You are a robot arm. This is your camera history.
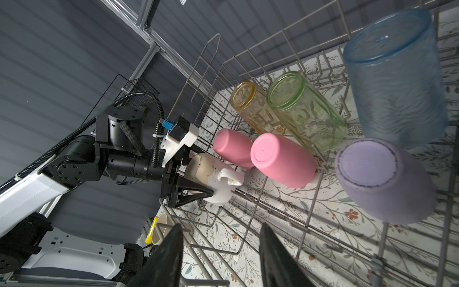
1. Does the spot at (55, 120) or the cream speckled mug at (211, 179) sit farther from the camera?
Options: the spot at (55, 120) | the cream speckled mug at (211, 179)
the spot at (55, 120)
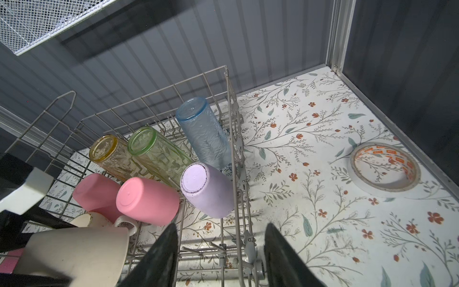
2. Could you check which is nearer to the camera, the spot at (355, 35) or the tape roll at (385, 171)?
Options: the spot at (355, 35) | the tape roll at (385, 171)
the tape roll at (385, 171)
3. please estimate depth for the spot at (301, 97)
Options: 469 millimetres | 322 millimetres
469 millimetres
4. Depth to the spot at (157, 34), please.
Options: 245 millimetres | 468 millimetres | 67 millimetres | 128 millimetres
468 millimetres
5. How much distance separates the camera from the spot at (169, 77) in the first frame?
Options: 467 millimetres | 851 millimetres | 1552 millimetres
851 millimetres
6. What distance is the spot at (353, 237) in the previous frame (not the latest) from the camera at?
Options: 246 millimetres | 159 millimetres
246 millimetres
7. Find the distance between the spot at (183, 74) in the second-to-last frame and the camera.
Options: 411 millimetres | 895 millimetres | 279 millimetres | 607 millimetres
895 millimetres
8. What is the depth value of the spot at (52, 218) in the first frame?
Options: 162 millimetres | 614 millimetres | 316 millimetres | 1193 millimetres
614 millimetres
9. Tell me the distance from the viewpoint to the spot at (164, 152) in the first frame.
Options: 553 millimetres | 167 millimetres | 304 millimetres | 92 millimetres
304 millimetres
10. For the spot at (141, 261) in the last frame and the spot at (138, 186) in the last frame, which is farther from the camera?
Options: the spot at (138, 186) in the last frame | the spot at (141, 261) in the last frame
the spot at (138, 186) in the last frame
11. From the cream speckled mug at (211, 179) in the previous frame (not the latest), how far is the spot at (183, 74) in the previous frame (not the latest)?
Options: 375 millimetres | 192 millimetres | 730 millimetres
730 millimetres
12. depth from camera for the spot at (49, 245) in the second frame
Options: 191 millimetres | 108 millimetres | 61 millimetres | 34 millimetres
191 millimetres
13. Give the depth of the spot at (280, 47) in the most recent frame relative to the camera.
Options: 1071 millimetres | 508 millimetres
508 millimetres
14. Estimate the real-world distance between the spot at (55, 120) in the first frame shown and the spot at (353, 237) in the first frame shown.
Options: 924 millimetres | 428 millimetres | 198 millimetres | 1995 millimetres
924 millimetres
